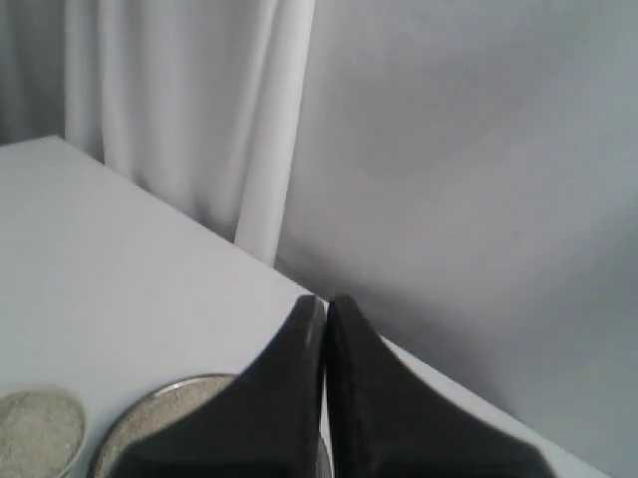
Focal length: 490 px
**Question:** Estimate the true distance between the point at (147, 183) and the plate at (120, 431). (in cm) Round it. Return JSON.
**Answer:** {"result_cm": 58}

**Question:** ok so the plate at (120, 431) and the point at (100, 114), which one is further away from the camera in this shot
Return JSON.
**Answer:** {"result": "point at (100, 114)"}

**Question:** Of the point at (254, 440) and the point at (583, 128), which lies nearer to the camera? Return JSON.
**Answer:** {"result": "point at (254, 440)"}

